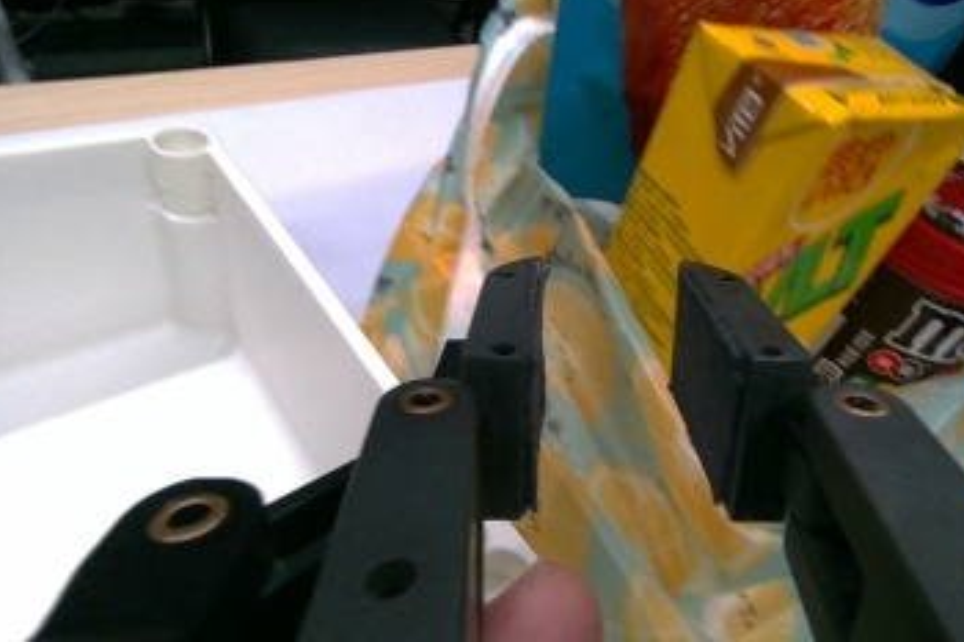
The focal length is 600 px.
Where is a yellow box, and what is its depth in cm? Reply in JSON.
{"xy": [811, 139], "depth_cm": 11.6}
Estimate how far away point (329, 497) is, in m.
0.07
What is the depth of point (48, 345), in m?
0.21
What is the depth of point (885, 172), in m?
0.14
